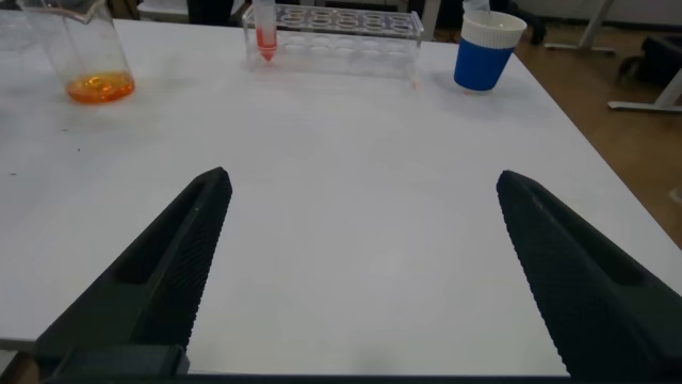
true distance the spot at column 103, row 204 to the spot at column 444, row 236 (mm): 301
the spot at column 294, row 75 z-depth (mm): 502
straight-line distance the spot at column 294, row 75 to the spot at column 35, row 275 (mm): 378
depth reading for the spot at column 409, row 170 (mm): 359
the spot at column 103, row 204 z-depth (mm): 303
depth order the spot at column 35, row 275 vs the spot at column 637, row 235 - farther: spot at column 637, row 235
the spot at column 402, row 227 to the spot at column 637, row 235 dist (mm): 216
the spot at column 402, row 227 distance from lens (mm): 303
